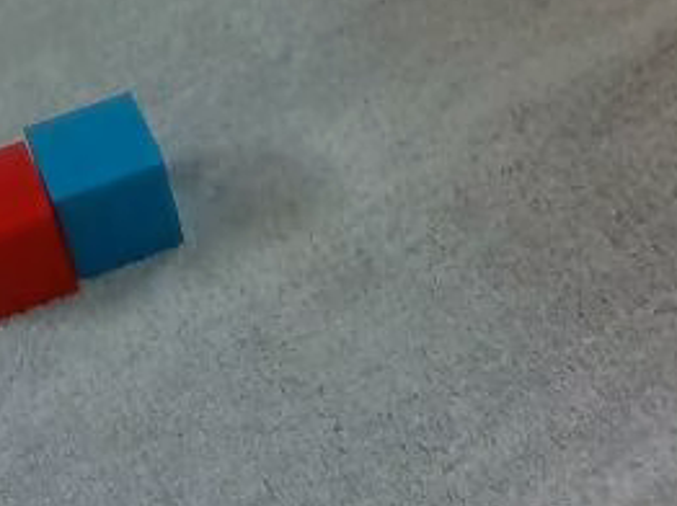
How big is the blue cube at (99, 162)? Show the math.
Physical span ≈ 5.4 cm
Opposite edges: (79, 108), (135, 258)
Span in pixels = sqrt((135 - 79)^2 + (258 - 108)^2) = 160 px
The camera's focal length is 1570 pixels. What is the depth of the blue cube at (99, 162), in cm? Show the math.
Distance = focal length * physical span / span in pixels = 1570 * 5.4 / 160 = 53.0 cm
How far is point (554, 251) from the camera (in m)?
0.52
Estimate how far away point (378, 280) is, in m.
0.52
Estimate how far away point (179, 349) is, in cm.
51.8
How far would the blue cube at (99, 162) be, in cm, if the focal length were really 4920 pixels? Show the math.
Distance = focal length * physical span / span in pixels = 4920 * 5.4 / 160 = 166.1 cm
